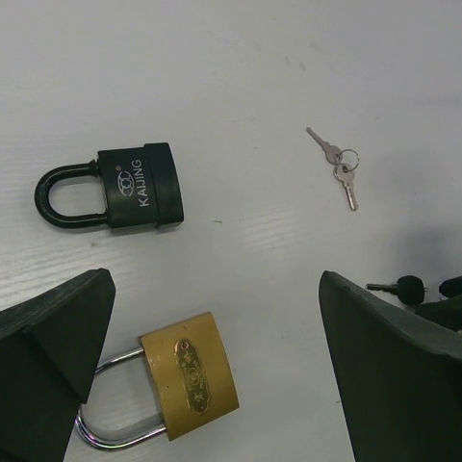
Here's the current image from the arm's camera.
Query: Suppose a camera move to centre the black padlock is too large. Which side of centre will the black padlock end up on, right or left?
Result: Right.
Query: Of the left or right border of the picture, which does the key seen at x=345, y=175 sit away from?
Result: Left.
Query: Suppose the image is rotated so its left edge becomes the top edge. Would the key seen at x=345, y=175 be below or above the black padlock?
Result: Below.
